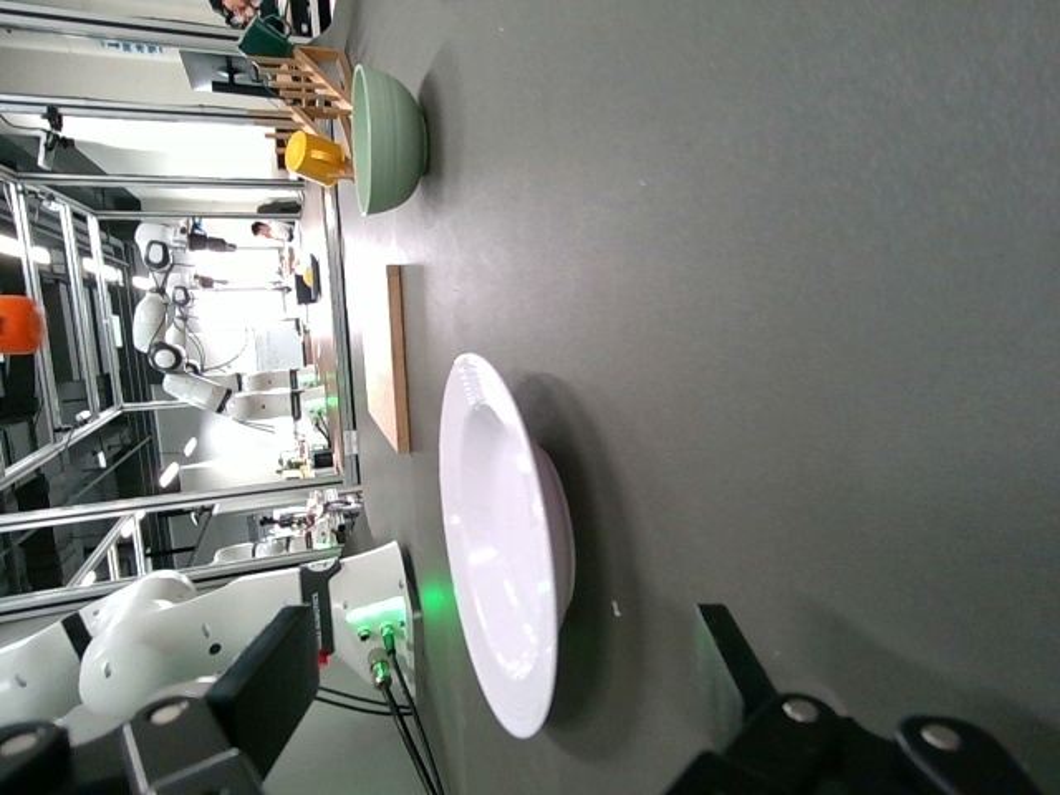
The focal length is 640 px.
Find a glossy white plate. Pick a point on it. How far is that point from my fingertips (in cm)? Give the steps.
Where the fingertips would meet: pixel (492, 633), depth: about 16.4 cm
Glossy white plate: pixel (505, 517), depth: about 41.1 cm
Forward = object depth - fingertip depth = 41.1 - 16.4 = 24.7 cm
Right of the fingertips: about -0.8 cm
Down from the fingertips: about 1.5 cm
Total distance = sqrt(forward^2 + right^2 + down^2) = sqrt(24.7^2 + (-0.8)^2 + 1.5^2) = 24.8 cm
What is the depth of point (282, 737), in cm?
13.1
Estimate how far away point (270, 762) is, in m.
0.125
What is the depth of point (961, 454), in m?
0.137
